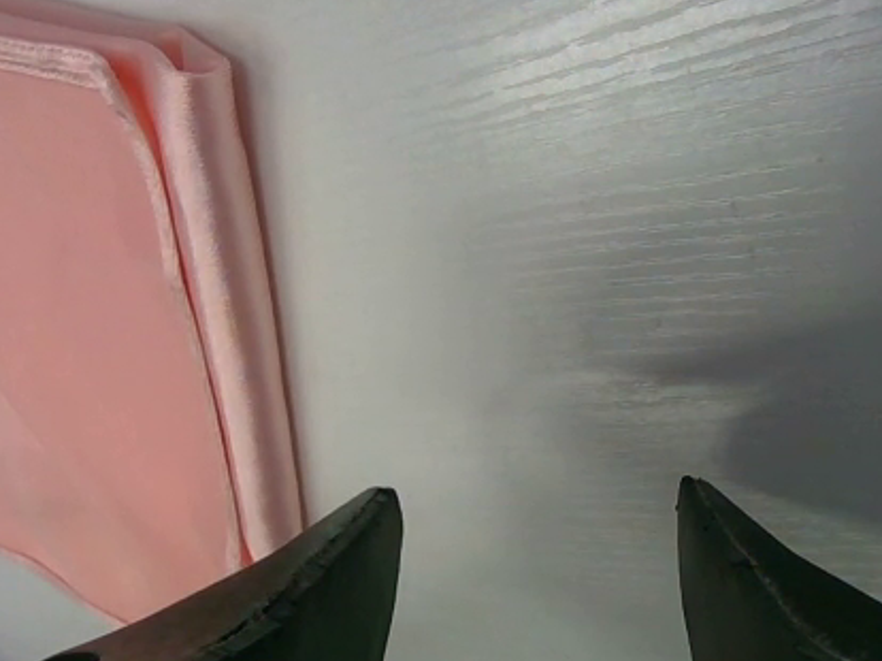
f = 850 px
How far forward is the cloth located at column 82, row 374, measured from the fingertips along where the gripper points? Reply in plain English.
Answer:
Looking down the gripper's axis, the fingertips are behind the cloth located at column 82, row 374 by 0.090 m.
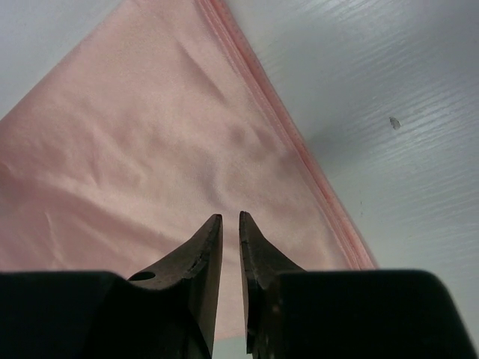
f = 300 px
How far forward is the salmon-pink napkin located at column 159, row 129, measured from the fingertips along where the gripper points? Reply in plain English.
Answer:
Looking down the gripper's axis, the fingertips are behind the salmon-pink napkin located at column 159, row 129 by 0.069 m.
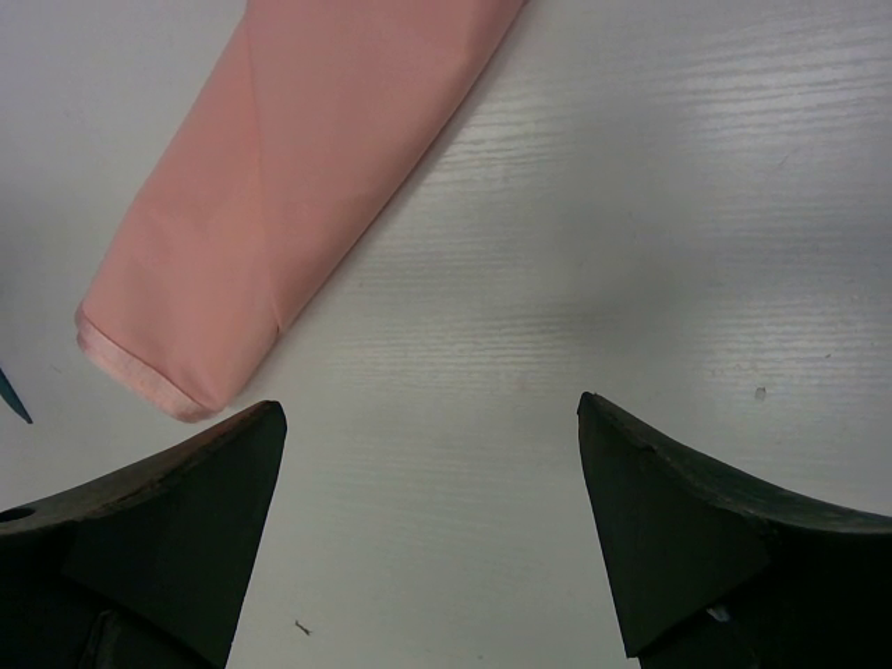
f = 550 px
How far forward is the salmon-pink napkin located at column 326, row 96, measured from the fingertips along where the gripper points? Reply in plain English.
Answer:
Looking down the gripper's axis, the fingertips are behind the salmon-pink napkin located at column 326, row 96 by 0.106 m.
